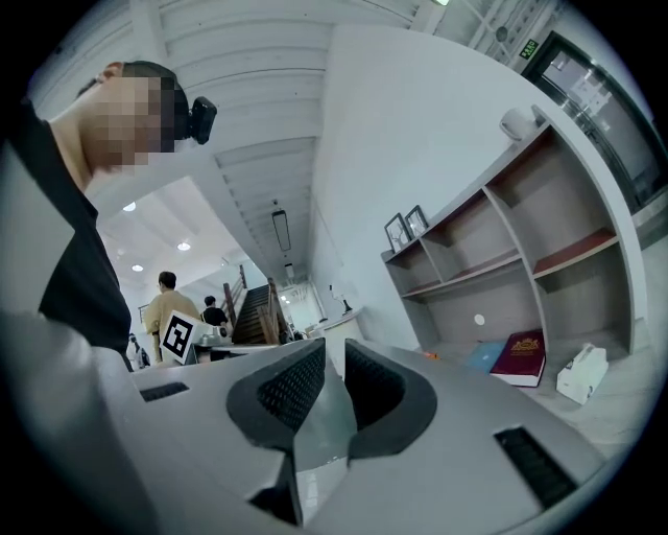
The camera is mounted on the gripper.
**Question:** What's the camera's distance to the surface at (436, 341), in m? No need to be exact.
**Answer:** 0.8 m.

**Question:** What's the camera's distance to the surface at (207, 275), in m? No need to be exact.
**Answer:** 3.8 m.

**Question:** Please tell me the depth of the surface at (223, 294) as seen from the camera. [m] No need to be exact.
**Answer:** 4.2 m.

